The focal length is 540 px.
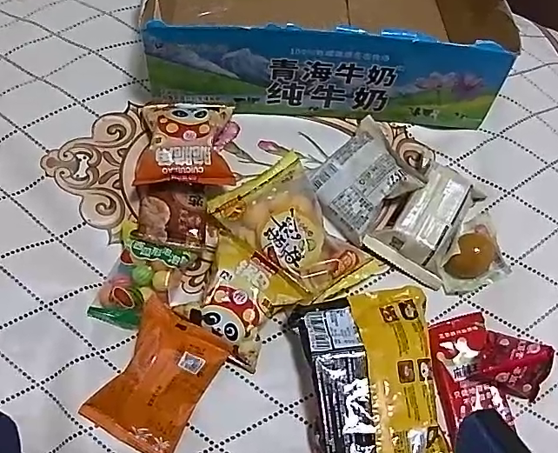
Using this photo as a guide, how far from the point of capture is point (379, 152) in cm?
44.2

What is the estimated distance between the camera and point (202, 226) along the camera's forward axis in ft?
1.311

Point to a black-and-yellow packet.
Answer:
[375, 389]

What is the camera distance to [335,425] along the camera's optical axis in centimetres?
34.5

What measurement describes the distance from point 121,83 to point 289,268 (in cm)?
22.1

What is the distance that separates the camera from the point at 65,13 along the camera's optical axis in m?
0.485

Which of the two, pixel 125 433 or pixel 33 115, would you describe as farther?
pixel 33 115

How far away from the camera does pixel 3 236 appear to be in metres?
0.375

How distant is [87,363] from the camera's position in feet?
1.190

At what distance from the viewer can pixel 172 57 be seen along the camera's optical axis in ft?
1.299

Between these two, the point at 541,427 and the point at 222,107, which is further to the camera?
the point at 222,107

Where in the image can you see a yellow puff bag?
(287, 228)

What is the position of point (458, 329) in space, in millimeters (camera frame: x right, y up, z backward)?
(139, -77, -389)

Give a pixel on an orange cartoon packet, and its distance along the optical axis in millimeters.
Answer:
[183,156], 401 millimeters

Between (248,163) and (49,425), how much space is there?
0.255m

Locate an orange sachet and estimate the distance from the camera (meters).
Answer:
(156, 392), 0.356 meters

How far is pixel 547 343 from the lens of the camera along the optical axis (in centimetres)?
38.5

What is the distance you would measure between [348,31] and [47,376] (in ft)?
1.118

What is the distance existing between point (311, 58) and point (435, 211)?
6.14 inches

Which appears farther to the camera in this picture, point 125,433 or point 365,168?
point 365,168

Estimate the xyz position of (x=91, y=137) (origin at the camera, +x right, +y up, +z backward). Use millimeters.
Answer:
(-153, 74, -418)

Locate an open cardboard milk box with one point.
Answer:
(323, 16)
